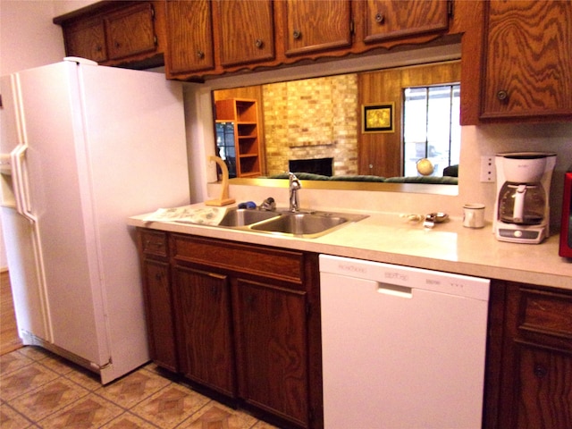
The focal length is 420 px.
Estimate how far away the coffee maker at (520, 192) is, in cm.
148.3
